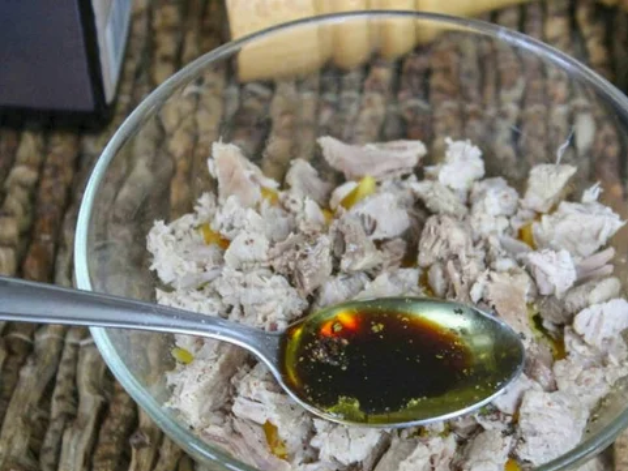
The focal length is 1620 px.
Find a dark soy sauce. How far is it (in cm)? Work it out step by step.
Position in the image: (400, 360)
Edge pixels: (282, 363), (522, 355)
Apparent span = sqrt((522 - 282)^2 + (363 - 355)^2) = 240 px
Real span ≈ 6.6 cm
Depth = focal length * real span / apparent span = 1620 * 6.6 / 240 = 44.5 cm
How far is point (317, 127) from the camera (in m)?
0.523
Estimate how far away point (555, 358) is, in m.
0.469
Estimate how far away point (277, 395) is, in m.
0.440
